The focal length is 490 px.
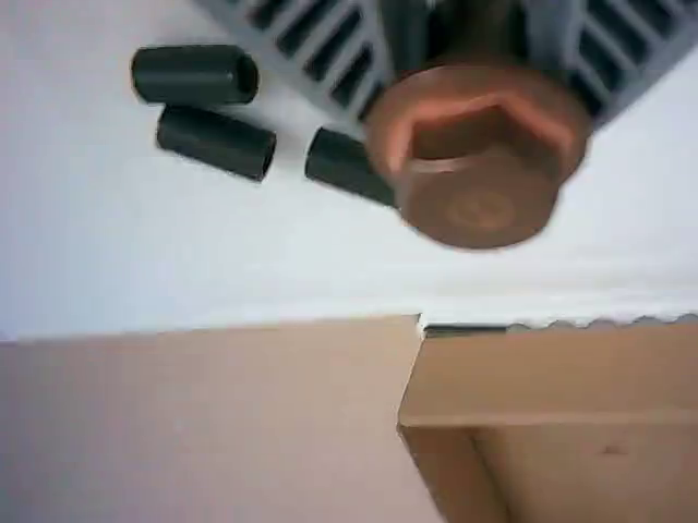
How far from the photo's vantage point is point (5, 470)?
231 mm

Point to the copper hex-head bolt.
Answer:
(477, 163)
